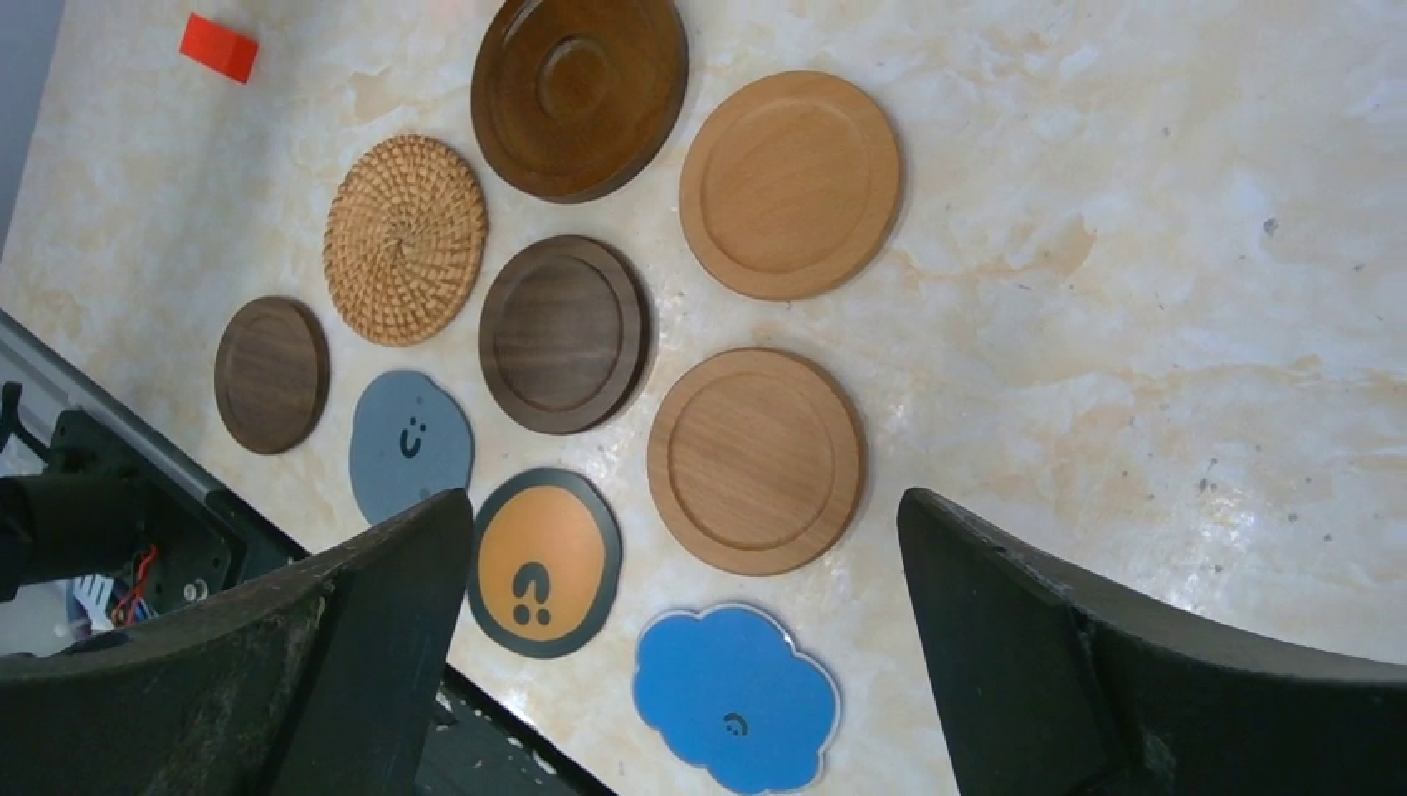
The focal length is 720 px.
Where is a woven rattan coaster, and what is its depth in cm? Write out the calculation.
Location: (407, 219)
Opposite edges: (383, 344), (424, 138)
Span in pixels = sqrt((424 - 383)**2 + (344 - 138)**2) = 210 px
Actual span ~ 10.7 cm
Depth = focal length * actual span / span in pixels = 720 * 10.7 / 210 = 36.7 cm
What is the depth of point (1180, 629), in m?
0.08
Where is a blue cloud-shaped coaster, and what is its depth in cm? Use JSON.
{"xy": [735, 695], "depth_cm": 28.9}
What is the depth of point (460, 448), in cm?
34.9
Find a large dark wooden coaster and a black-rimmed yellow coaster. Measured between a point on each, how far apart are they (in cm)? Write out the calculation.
Large dark wooden coaster: pixel (564, 324), depth ~ 32.1 cm
Black-rimmed yellow coaster: pixel (545, 572), depth ~ 32.8 cm
Gap across the image ~ 11.3 cm
Depth gap = 32.8 - 32.1 = 0.7 cm
Straight-line distance = sqrt(gap across the image**2 + depth gap**2) = sqrt(11.3**2 + 0.7**2) = 11.3 cm
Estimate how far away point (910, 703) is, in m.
0.26
